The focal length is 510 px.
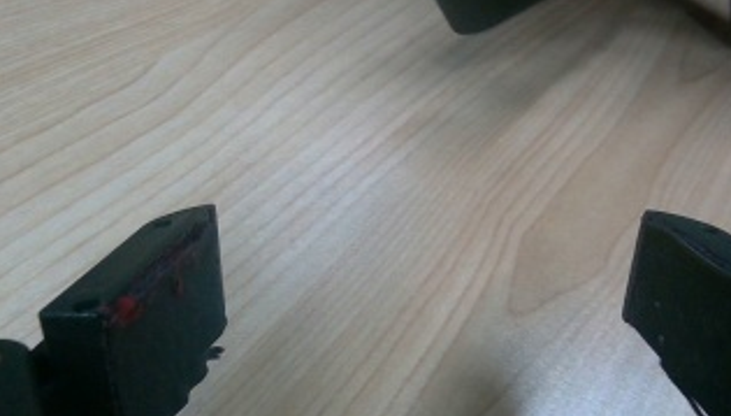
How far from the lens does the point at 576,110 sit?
17.3 centimetres

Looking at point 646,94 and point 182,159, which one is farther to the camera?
point 646,94

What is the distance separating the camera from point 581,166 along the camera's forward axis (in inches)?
6.24

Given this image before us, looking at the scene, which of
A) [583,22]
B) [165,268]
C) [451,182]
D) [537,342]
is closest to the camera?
[165,268]

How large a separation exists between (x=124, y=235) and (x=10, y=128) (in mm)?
49

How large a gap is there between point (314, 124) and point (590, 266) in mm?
90

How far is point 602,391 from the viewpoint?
118mm

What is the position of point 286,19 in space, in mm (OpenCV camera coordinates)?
(-28, -66, 180)

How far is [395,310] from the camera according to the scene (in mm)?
124

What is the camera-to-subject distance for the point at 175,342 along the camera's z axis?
74 mm

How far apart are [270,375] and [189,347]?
0.122 ft

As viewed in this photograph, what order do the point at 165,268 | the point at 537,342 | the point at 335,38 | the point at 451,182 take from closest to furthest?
the point at 165,268
the point at 537,342
the point at 451,182
the point at 335,38

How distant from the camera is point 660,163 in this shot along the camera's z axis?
0.164m

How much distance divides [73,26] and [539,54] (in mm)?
161

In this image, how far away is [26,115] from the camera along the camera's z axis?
14.3cm

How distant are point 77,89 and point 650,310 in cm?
15.8

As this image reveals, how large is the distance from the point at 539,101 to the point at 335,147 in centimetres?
7.5

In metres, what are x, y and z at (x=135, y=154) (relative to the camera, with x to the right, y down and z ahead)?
(-0.063, -0.015, 0.140)

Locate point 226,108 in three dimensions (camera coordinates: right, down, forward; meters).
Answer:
(-0.042, -0.030, 0.153)

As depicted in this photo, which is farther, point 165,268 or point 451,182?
point 451,182

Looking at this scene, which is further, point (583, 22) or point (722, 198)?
point (583, 22)

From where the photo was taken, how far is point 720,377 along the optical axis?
0.232 feet

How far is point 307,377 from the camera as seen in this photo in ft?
0.368
